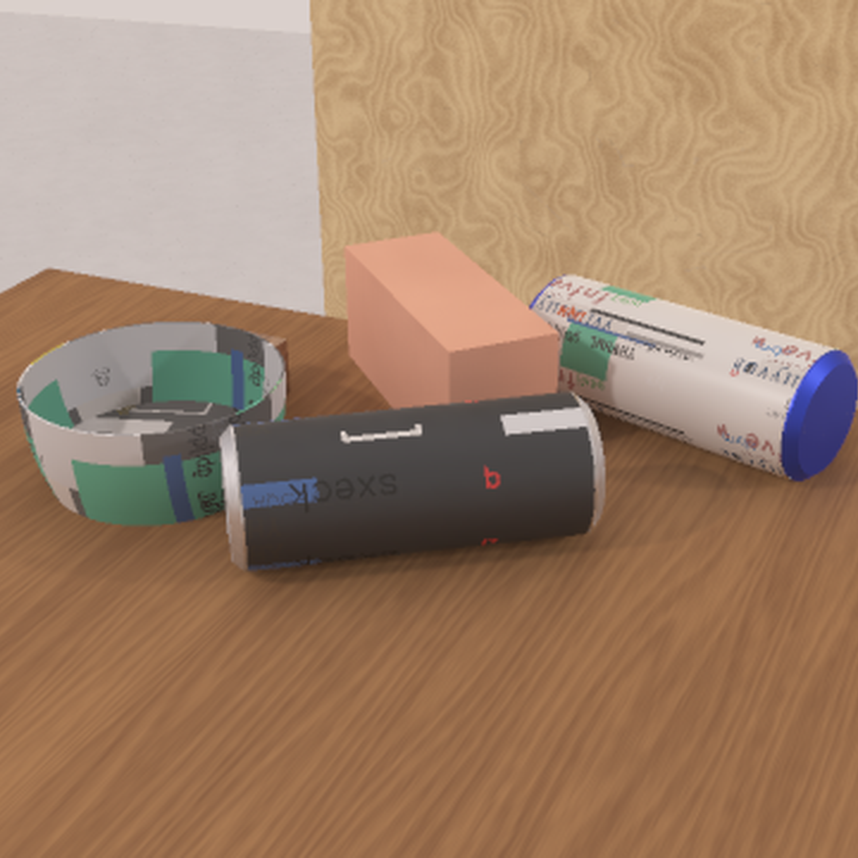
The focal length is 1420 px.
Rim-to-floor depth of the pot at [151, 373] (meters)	0.035 m
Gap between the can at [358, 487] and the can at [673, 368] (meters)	0.047 m
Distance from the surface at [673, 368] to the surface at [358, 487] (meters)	0.152 m
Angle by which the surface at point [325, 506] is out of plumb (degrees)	17°
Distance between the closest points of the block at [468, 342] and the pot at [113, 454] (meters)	0.054 m
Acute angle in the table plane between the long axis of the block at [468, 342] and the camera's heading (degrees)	21°
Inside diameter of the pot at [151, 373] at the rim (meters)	0.105 m
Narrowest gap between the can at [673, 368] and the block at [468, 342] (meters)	0.005 m
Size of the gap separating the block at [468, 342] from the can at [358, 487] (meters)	0.019 m
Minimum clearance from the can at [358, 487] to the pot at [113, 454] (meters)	0.005 m
